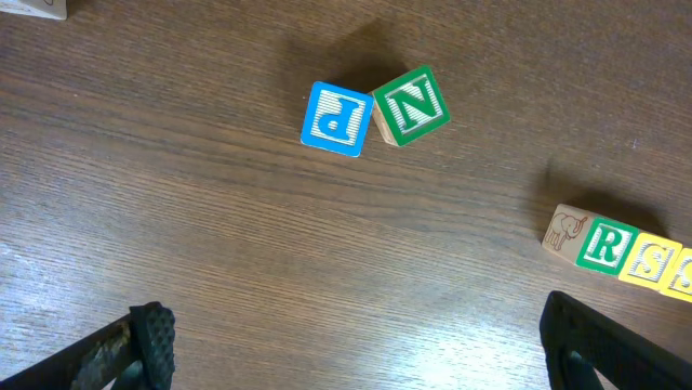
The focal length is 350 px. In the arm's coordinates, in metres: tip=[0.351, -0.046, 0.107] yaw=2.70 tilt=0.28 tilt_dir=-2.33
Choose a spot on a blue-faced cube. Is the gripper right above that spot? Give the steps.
Blue-faced cube: at (340, 107)
Spot straight below the gripper: (327, 215)
Offset right in the image ≈ 0.005 m
Offset up in the image ≈ 0.061 m
Image right, in the arm's axes = (cos(yaw), sin(yaw)) = (cos(2.70), sin(2.70)) = (-0.904, 0.427)
Image up, in the arm's axes = (-sin(yaw), cos(yaw)) = (-0.427, -0.904)
Move = offset right · image right + offset up · image up = 0.005 · (-0.904, 0.427) + 0.061 · (-0.427, -0.904) = (-0.031, -0.053) m
Goal = tip + move = (0.351, -0.046) + (-0.031, -0.053) = (0.320, -0.099) m
Distance to move = √((-0.031)² + (-0.053)²) = 0.061 m
Lined up (within 0.02 m)? 0.061 ≥ 0.02, so no
